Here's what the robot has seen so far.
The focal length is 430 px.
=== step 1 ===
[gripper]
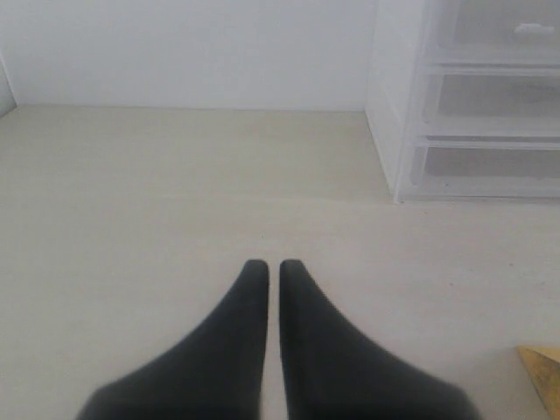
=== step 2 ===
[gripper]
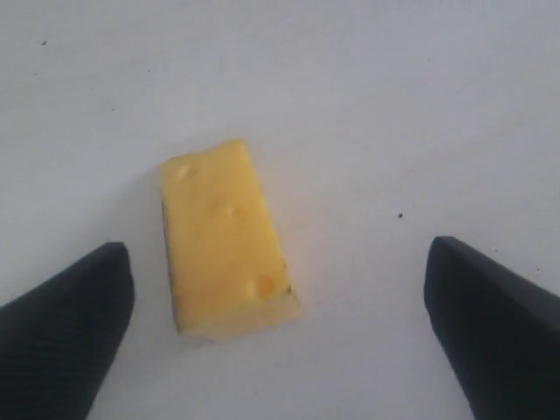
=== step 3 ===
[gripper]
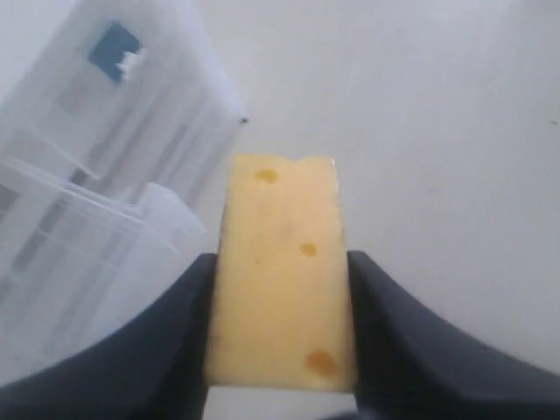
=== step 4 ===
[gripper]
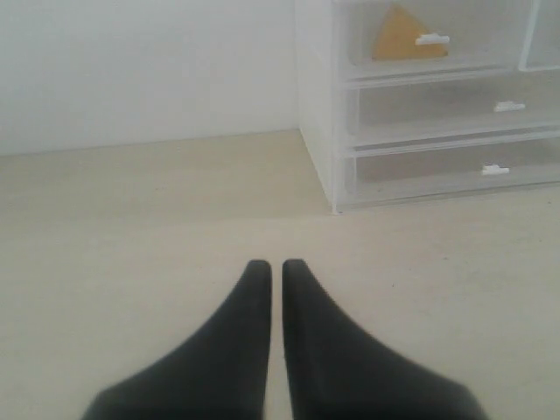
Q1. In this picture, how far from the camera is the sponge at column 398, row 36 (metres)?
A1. Somewhere near 0.401 m.

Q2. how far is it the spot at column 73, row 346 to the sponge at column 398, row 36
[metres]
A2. The distance is about 0.385 m.

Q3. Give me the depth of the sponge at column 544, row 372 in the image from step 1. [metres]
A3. It's about 0.288 m away.

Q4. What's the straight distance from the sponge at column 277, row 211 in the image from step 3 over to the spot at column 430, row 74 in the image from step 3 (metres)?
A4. That's roughly 0.428 m.

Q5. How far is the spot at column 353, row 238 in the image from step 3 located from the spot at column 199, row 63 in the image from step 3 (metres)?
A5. ~0.226 m

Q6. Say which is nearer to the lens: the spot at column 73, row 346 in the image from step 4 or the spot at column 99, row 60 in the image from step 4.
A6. It looks like the spot at column 73, row 346 in the image from step 4 is nearer.

